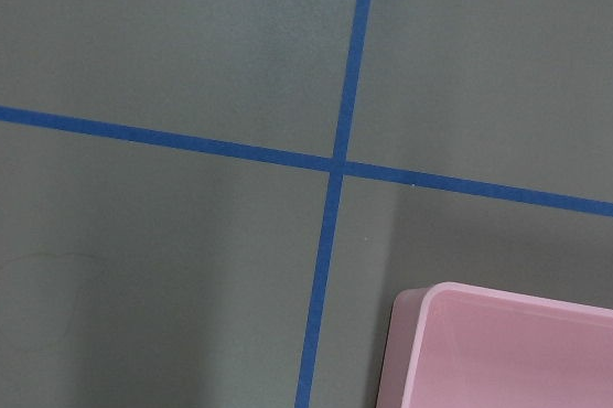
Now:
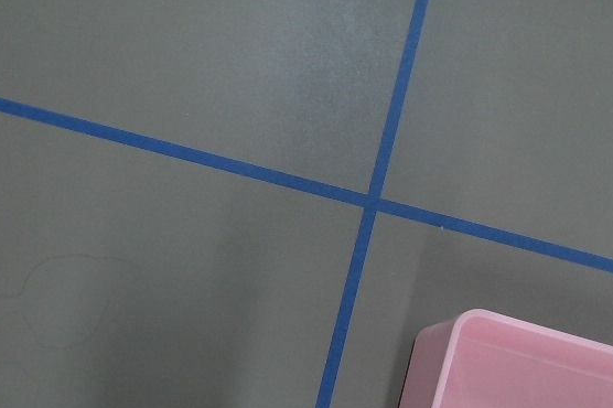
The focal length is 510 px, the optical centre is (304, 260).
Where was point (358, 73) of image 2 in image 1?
[311, 24]
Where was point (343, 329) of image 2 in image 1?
[319, 300]
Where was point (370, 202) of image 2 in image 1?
[336, 166]
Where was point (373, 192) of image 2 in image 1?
[337, 155]
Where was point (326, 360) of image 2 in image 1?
[305, 333]
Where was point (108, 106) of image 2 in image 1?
[46, 91]
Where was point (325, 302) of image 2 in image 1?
[299, 276]
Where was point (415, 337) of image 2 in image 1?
[393, 302]
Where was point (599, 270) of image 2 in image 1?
[580, 213]
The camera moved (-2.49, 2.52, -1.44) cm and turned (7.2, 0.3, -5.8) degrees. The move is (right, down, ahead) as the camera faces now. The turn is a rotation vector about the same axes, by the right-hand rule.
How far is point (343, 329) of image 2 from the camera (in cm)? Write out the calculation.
Match in image 1: (319, 300)
Lens distortion: small
Corrected for the turn = (319, 300) rotated by (-7.2, -0.3, 5.8) degrees = (309, 367)
Disparity in y = 367 - 329 = 38 px
Pixels from centre = 367 - 260 = 107 px
Depth = (focal length * move down - pixels from centre * move ahead) / disparity = (510 * 2.52 - 107 * (-1.44)) / 38 = (1285.2 - (-154.08)) / 38 = 1439.28 / 38 = 37.9 cm
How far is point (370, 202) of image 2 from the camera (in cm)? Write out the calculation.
Match in image 1: (336, 166)
Lens distortion: small
Corrected for the turn = (336, 166) rotated by (-7.2, -0.3, 5.8) degrees = (339, 235)
Disparity in y = 235 - 202 = 33 px
Pixels from centre = 235 - 260 = -25 px
Depth = (focal length * move down - pixels from centre * move ahead) / disparity = (510 * 2.52 - (-25) * (-1.44)) / 33 = (1285.2 - 36) / 33 = 1249.2 / 33 = 37.9 cm
